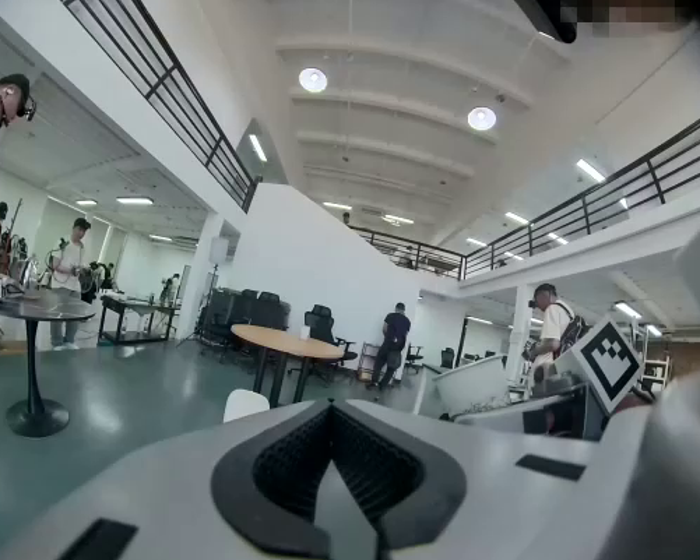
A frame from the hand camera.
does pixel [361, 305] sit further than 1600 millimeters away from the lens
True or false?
True
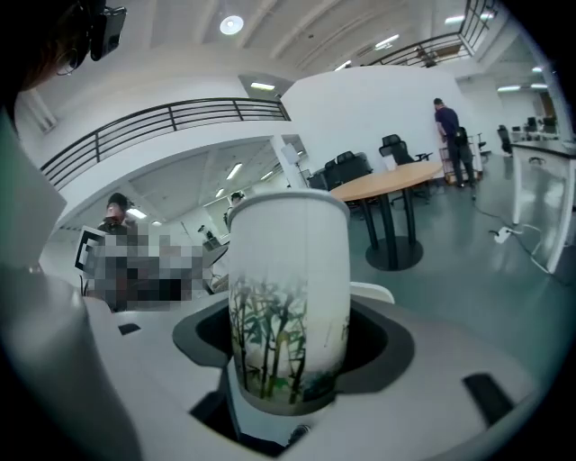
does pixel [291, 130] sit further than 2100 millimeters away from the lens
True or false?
True
